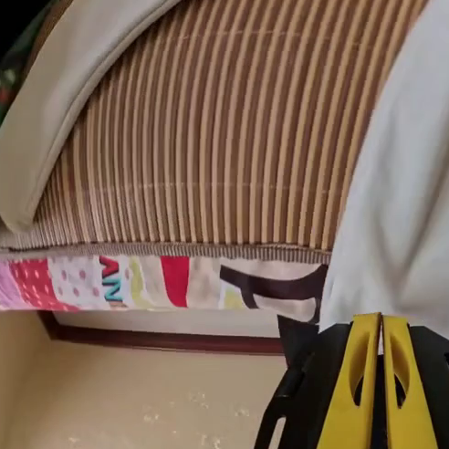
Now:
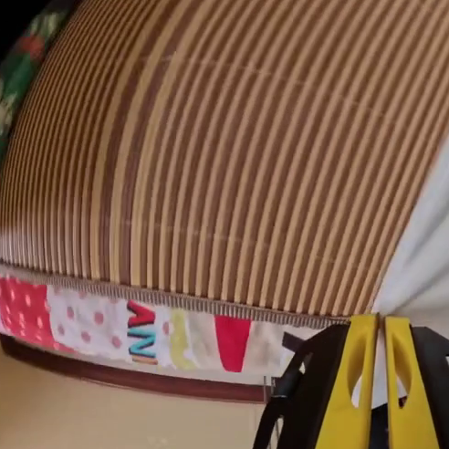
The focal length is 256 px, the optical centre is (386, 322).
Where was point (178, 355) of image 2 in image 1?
[137, 296]
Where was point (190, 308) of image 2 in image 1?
[140, 252]
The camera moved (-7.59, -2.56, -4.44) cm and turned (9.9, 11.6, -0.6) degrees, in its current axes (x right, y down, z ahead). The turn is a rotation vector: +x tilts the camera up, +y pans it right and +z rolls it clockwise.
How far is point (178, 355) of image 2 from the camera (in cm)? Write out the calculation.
In image 1: (137, 296)
Lens distortion: too large to triangulate
Depth by eye ~ 15.2 cm
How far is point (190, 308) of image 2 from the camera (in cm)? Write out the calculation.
In image 1: (140, 252)
Lens distortion: too large to triangulate
Depth by eye ~ 14.7 cm
